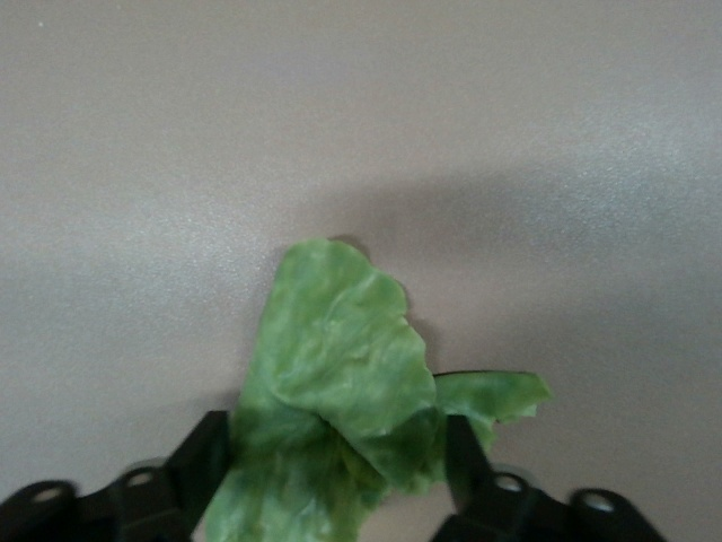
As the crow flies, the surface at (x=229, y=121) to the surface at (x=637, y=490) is 20.9 cm.
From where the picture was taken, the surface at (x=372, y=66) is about 15.6 cm away.
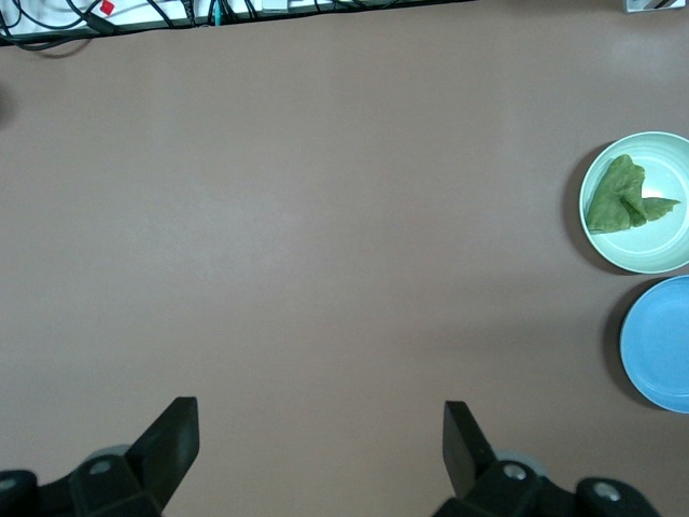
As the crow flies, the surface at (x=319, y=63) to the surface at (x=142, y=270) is 41.2 cm.
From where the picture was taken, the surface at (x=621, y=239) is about 60.5 cm away.
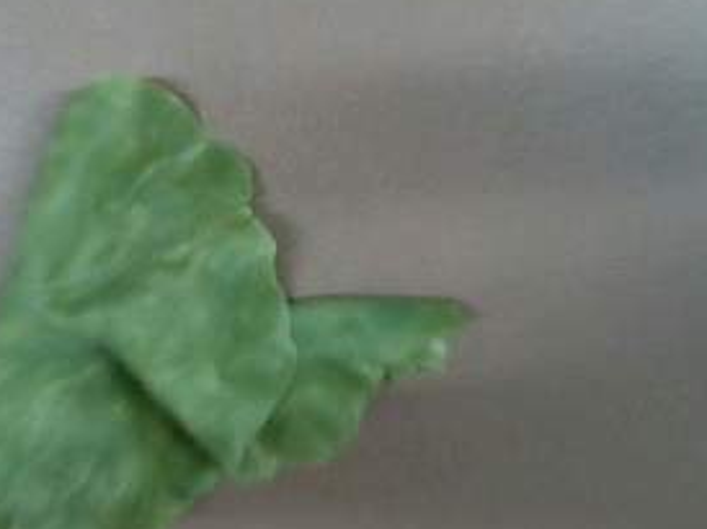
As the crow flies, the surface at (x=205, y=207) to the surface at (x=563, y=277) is 9.0 cm.
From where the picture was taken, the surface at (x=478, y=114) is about 24.7 cm away.
